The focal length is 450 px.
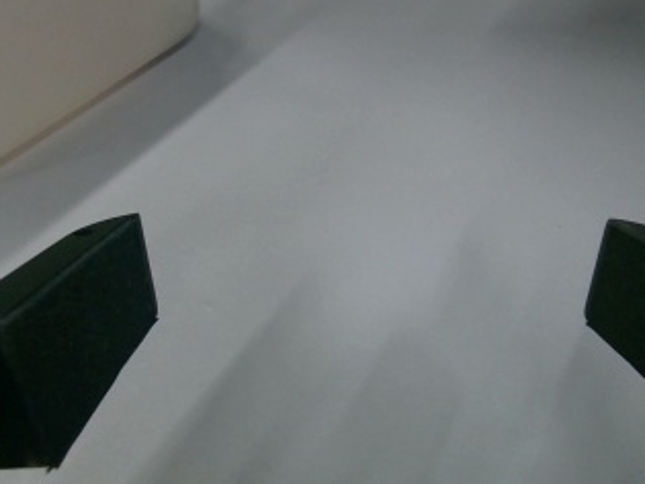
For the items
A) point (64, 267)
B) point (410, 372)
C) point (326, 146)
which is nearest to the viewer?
point (64, 267)

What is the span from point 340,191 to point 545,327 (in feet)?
0.262

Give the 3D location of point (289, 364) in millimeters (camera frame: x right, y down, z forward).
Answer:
(-9, 35, 128)

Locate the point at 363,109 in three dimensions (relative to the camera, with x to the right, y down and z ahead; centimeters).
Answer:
(1.7, -5.4, 18.1)

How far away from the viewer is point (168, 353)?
131 mm

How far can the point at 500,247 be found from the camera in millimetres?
145

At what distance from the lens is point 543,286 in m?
0.136

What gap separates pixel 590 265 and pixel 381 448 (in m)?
0.088

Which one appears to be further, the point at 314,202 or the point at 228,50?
the point at 228,50

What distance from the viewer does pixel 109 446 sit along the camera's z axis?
0.118 meters

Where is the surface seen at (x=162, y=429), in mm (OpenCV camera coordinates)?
(-42, 50, 120)

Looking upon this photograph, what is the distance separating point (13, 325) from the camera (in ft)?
0.187

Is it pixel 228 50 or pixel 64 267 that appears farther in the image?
pixel 228 50

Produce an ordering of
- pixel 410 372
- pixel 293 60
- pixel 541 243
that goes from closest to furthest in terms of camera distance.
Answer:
pixel 410 372 < pixel 541 243 < pixel 293 60

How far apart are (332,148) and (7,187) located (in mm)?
121

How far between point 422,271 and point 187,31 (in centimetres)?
15.0

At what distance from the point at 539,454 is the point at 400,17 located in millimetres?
193

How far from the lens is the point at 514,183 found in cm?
15.8

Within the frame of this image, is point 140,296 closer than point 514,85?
Yes

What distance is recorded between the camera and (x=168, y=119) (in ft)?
0.596

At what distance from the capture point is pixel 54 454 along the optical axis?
6.3 centimetres

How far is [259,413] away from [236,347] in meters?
0.020

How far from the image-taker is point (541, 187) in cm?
15.7
